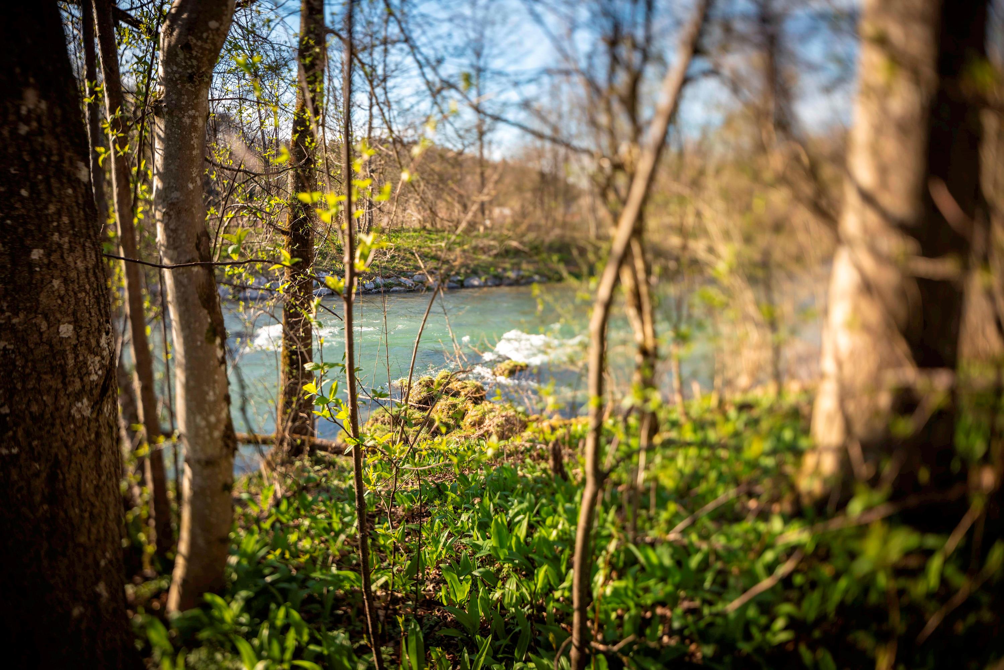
Query: The thin twig at (766, 582) or the moss-covered rock at (494, 420): which one is farther away from the camera? Answer in JSON.
Result: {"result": "moss-covered rock"}
